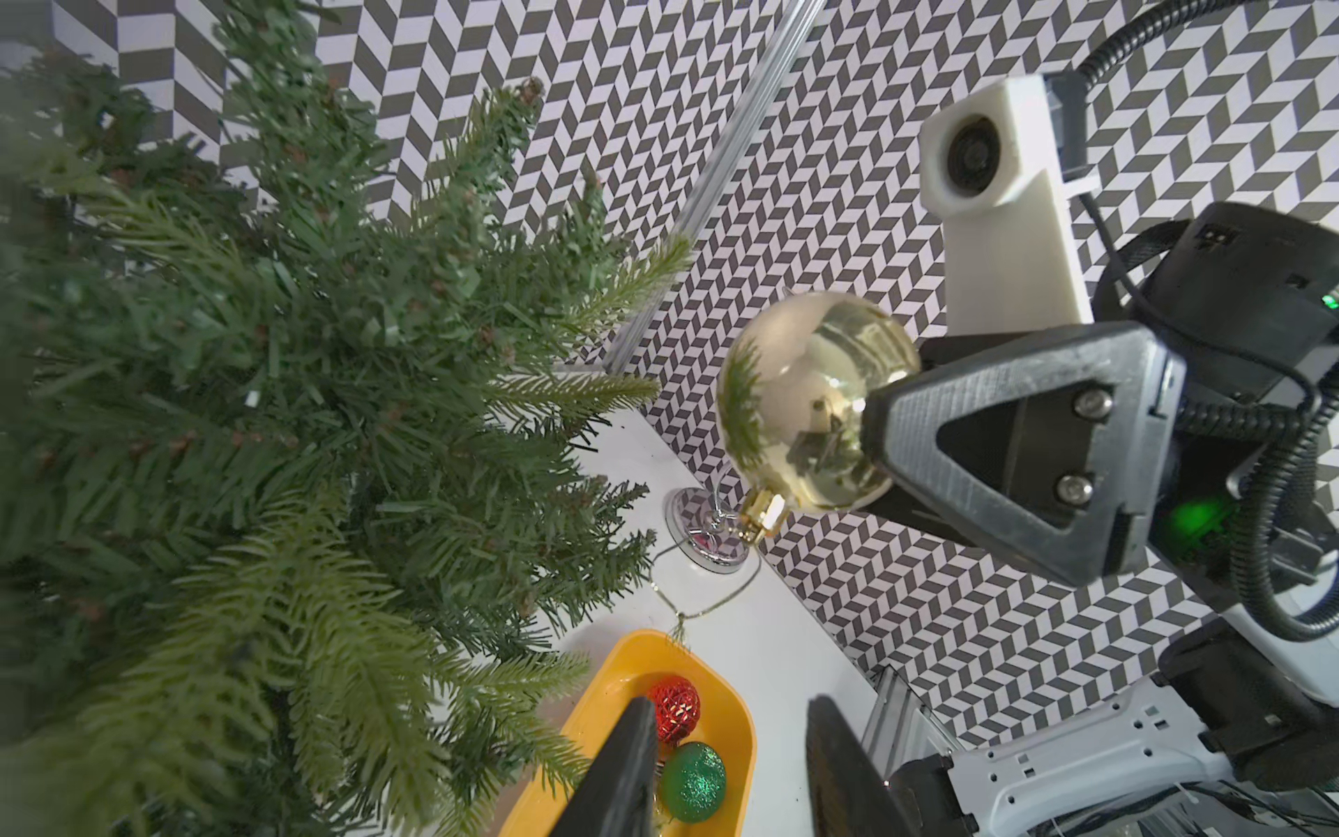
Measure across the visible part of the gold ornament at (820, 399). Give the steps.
Real size ≈ 5.6 cm
Edges: (799, 295), (844, 508)
Size in pixels = √((844 - 799)² + (508 - 295)²) = 218 px
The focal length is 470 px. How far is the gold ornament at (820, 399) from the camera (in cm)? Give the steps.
Depth = focal length · real size / size in pixels = 470 · 5.6 / 218 = 12.1 cm
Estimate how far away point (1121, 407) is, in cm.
12.3
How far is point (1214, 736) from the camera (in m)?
0.323
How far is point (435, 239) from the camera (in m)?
0.131
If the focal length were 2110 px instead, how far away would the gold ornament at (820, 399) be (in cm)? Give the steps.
Depth = focal length · real size / size in pixels = 2110 · 5.6 / 218 = 54.2 cm
